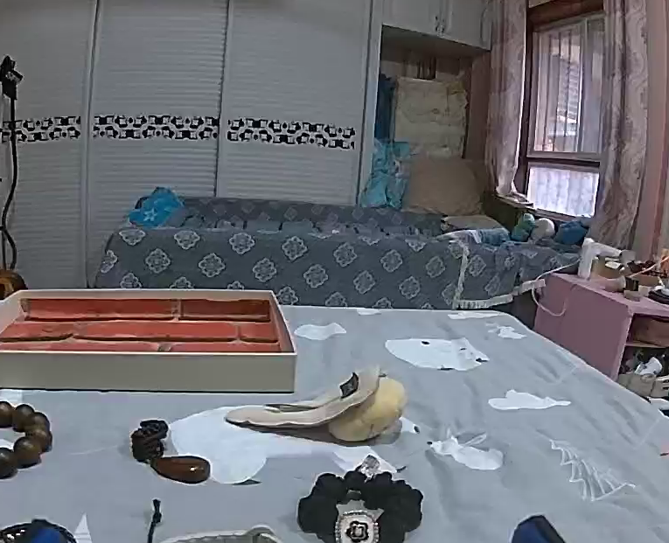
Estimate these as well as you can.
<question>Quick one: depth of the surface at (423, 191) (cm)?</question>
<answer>402.1</answer>
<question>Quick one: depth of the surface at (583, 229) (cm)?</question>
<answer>288.6</answer>
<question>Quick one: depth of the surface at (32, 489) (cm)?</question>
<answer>26.7</answer>
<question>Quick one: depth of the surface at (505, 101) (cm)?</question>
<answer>361.1</answer>
